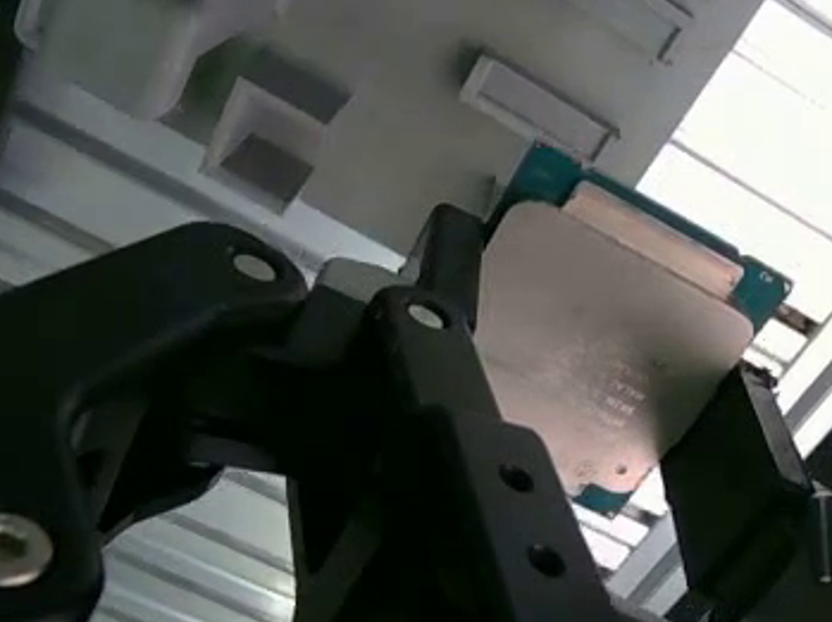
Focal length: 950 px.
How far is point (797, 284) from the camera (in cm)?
38.5
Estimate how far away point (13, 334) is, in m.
0.078
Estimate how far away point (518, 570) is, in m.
0.073
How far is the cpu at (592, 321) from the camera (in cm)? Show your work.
Real size: about 4.3 cm
Endpoints: (485, 238), (702, 405)
Size in the image = sqrt((702 - 485)^2 + (405 - 238)^2) = 274 px
Depth = focal length * real size / size in the image = 950 * 4.3 / 274 = 14.9 cm
